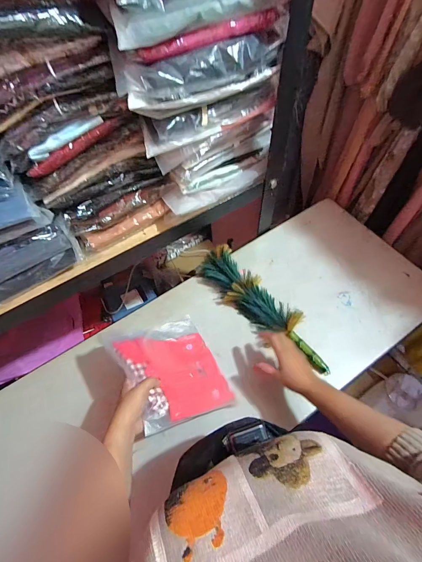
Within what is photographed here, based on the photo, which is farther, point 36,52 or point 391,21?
point 391,21

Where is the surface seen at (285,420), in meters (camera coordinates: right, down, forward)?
(0.156, 0.293, 0.623)

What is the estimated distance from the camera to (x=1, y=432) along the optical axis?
715 mm

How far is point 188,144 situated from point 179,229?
2.364 feet

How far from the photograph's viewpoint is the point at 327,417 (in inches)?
20.02

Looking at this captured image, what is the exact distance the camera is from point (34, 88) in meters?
0.482

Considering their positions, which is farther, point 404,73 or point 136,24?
point 404,73

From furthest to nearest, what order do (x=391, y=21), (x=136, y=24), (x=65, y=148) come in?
(x=391, y=21), (x=65, y=148), (x=136, y=24)

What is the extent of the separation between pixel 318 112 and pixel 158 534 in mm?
1069

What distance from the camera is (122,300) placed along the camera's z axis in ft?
4.124

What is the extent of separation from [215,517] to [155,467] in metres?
0.426

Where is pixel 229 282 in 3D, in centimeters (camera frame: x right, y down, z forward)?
(4.8, 0.4, 77.9)

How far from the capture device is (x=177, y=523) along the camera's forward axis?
0.908 feet

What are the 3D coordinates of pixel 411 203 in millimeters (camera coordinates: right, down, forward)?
(583, -225, 869)

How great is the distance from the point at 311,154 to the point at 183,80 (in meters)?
0.725

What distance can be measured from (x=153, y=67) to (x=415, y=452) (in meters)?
0.669

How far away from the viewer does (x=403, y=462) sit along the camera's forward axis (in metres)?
0.394

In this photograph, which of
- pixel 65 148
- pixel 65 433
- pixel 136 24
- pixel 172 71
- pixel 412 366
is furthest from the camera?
pixel 412 366

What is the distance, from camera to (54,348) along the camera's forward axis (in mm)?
1065

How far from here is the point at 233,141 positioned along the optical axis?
2.200 ft

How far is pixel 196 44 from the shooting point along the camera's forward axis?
1.545ft

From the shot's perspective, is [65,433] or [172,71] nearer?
[172,71]

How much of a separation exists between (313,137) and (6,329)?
129.1 centimetres
